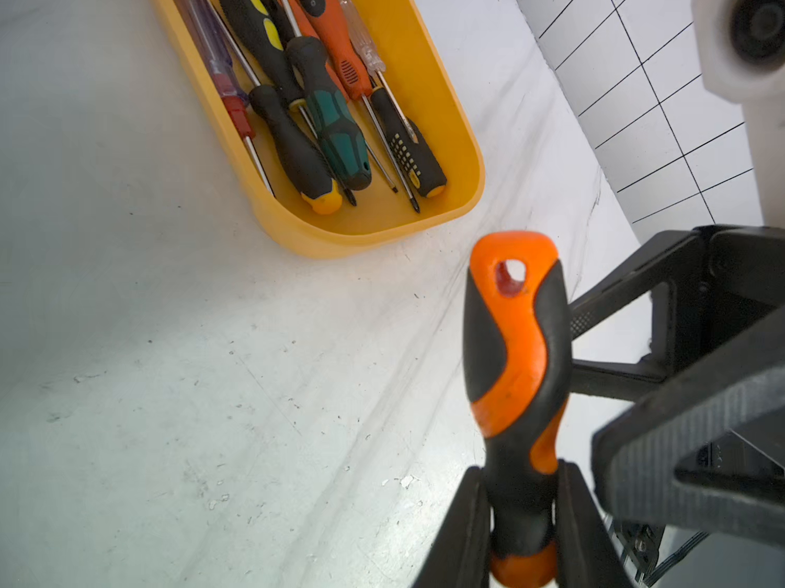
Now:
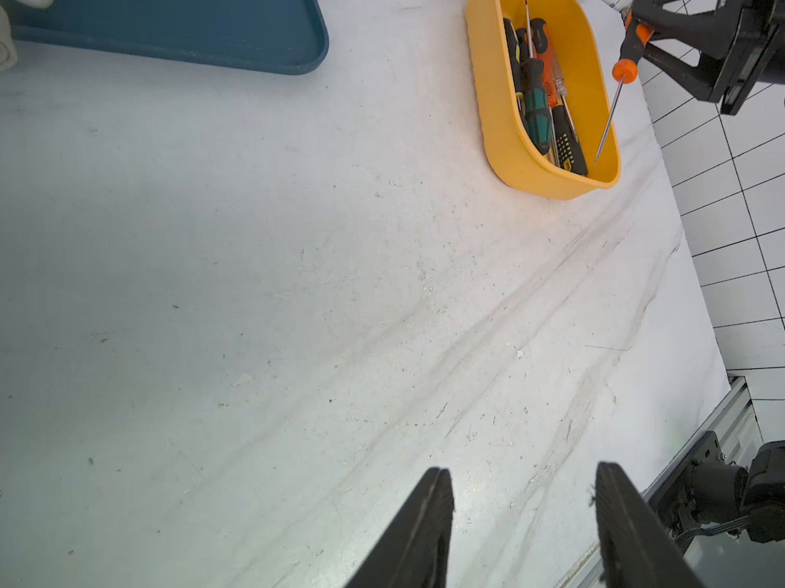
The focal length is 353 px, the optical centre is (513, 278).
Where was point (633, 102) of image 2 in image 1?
[504, 23]
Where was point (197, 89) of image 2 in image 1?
out of view
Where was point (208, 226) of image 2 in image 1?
out of view
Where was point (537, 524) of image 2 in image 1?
out of view
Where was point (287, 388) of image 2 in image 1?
out of view
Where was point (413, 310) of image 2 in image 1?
[200, 551]
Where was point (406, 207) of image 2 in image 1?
[129, 402]
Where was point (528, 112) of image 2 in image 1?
[318, 134]
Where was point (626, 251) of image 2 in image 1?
hidden
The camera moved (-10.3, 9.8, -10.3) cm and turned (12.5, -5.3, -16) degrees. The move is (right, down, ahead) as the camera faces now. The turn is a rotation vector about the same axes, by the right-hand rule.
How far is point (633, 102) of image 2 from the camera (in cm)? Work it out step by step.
Same point in image 1: (504, 23)
Lens distortion: small, but non-square pixels can throw off triangulation
Depth ~ 63.2 cm
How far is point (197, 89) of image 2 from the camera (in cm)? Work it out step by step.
Same point in image 1: out of view, so can't triangulate
Depth ~ 21.0 cm
